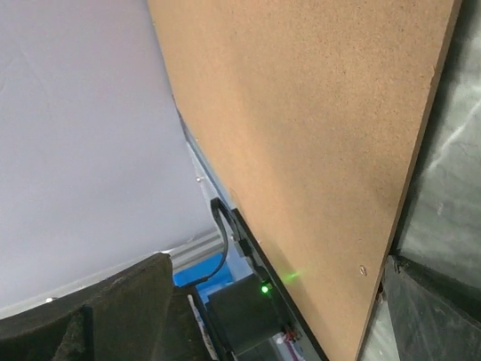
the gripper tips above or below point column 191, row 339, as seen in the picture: above
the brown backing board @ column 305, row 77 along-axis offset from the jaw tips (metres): 0.056
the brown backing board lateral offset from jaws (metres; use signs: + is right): 0.011
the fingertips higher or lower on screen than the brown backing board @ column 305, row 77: lower
